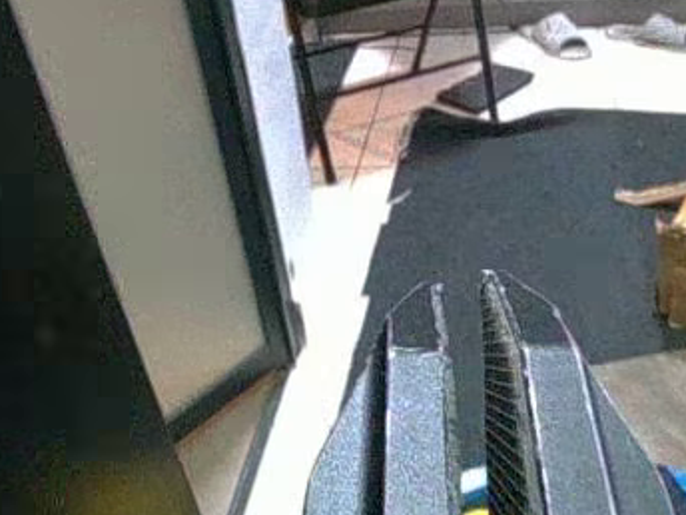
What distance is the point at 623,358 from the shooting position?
1.195m

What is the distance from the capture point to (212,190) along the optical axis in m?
1.050

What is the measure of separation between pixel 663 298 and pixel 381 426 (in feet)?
4.009

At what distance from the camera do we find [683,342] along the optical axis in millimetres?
1204

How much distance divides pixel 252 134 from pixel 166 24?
18.9cm

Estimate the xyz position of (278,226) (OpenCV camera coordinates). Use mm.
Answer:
(-90, -44, 1162)

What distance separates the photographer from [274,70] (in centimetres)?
115.8

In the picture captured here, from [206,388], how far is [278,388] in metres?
0.119

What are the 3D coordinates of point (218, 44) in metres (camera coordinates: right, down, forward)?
(-0.149, -0.256, 0.983)

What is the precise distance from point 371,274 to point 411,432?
1342mm

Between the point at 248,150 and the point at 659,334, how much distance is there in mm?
662

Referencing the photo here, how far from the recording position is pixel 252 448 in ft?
3.768

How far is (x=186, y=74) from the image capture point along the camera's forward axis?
3.170ft

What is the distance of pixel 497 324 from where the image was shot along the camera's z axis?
3.65 inches

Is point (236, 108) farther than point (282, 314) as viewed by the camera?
No

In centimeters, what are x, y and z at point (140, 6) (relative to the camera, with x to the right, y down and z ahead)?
(-22.1, -27.4, 89.0)

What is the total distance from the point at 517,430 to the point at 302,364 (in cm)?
119.9

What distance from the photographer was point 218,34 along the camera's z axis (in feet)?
3.206

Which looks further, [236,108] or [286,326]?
[286,326]

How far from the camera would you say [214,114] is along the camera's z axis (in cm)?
101.9
